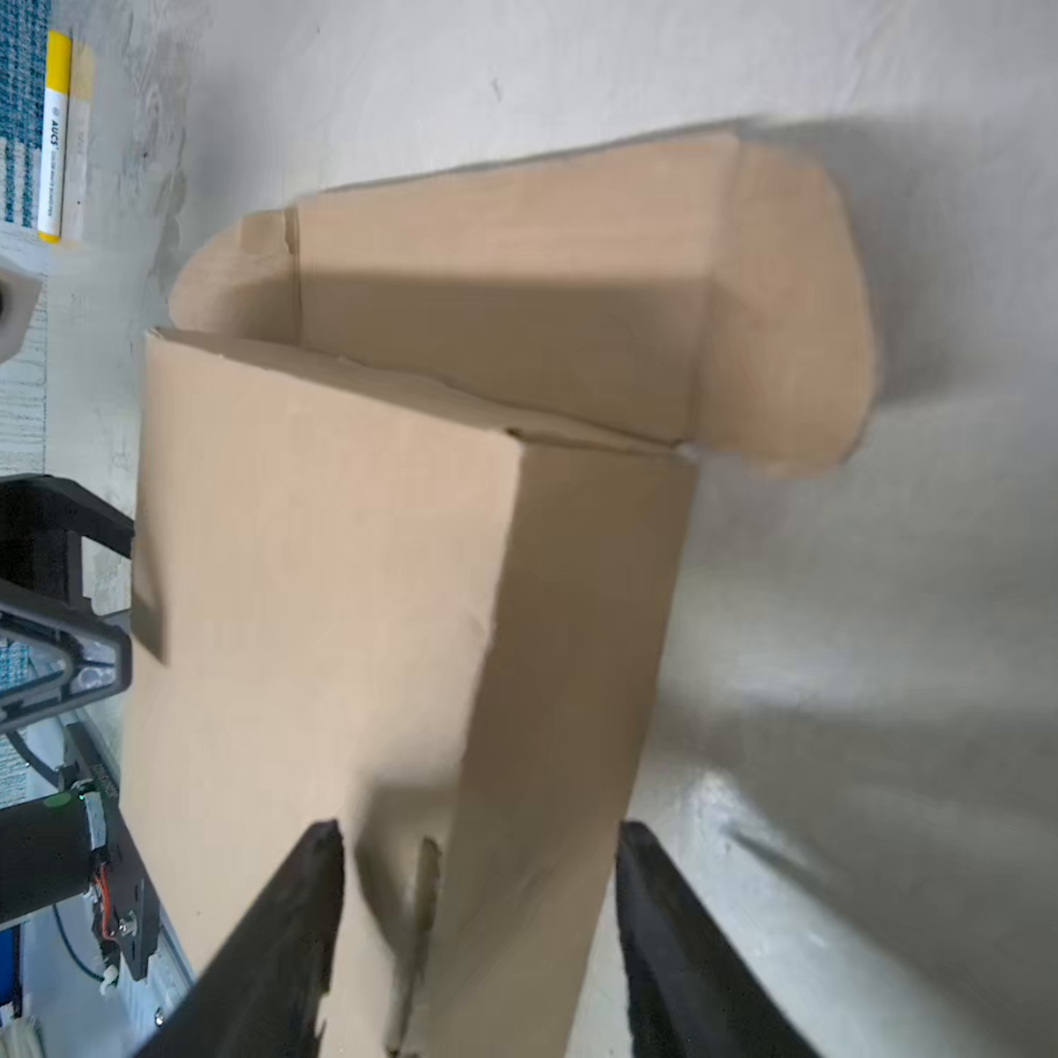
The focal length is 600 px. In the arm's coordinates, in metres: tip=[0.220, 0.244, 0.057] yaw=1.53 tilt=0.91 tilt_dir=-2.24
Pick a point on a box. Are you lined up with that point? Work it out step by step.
Box: pixel (418, 490)
Spot straight below the gripper: (470, 862)
Gap right in the picture ≈ -0.003 m
Gap up in the picture ≈ 0.055 m
Picture right, in the arm's axes = (cos(yaw), sin(yaw)) = (cos(1.53), sin(1.53)) = (0.041, 0.999)
Picture up, in the arm's axes = (-sin(yaw), cos(yaw)) = (-0.999, 0.041)
Move = gap right · picture right + gap up · picture up = -0.003 · (0.041, 0.999) + 0.055 · (-0.999, 0.041) = (-0.055, -0.001) m
Target = tip + move = (0.220, 0.244) + (-0.055, -0.001) = (0.165, 0.243) m
Length of the move = √((-0.055)² + (-0.001)²) = 0.055 m
Lined up (within 0.02 m)? 0.055 ≥ 0.02, so no
